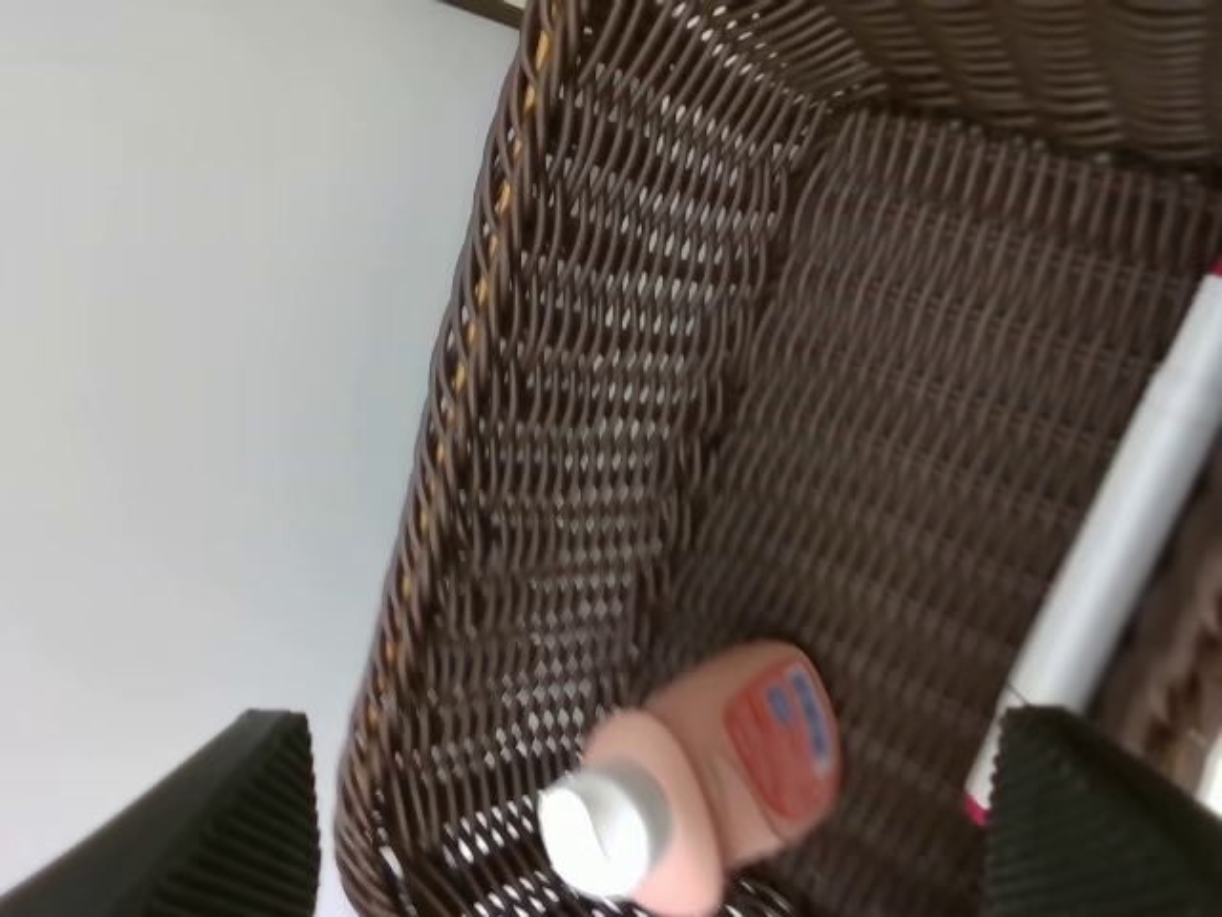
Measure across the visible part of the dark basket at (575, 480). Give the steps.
True span ≈ 17.3 cm
Opposite edges: (430, 376), (1077, 523)
Apparent span = √((1077 - 430)² + (523 - 376)²) = 663 px
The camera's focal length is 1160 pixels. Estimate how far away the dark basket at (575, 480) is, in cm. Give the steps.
Distance = focal length × true span / apparent span = 1160 × 17.3 / 663 = 30.3 cm
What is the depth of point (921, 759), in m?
0.332
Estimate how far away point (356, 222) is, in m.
0.374
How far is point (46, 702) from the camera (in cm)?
35.6
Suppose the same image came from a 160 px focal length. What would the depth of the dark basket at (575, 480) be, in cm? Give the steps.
Distance = focal length × true span / apparent span = 160 × 17.3 / 663 = 4.2 cm
